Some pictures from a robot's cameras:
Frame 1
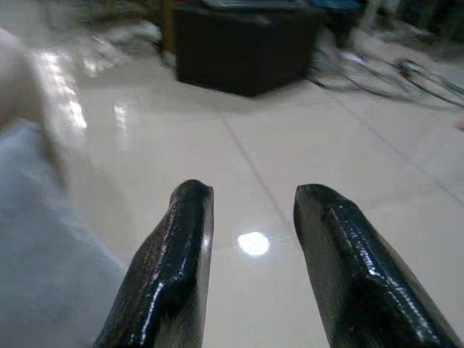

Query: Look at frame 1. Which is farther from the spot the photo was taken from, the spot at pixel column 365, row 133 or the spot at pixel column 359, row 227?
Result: The spot at pixel column 365, row 133, by depth.
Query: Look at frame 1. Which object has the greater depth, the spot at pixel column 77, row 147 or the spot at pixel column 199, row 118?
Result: Looks like the spot at pixel column 199, row 118.
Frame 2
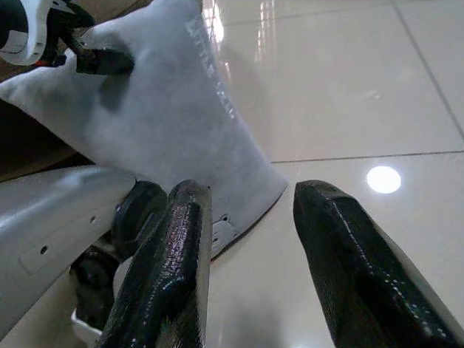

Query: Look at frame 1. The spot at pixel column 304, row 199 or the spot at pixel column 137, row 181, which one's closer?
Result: It's the spot at pixel column 304, row 199.
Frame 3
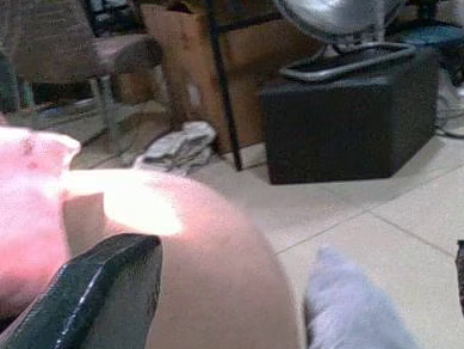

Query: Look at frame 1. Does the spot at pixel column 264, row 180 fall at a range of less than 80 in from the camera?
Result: yes
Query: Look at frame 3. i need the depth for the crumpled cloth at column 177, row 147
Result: The crumpled cloth at column 177, row 147 sits about 61.8 in away.
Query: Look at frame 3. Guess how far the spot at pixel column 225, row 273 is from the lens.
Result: Looks like 19.0 in.
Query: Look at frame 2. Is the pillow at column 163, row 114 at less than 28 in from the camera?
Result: yes
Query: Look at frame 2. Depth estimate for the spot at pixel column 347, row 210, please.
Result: I'd estimate 2.8 in.
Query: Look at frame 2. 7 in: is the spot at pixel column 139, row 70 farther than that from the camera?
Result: yes
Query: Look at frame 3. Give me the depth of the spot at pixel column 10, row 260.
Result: 16.6 in or so.
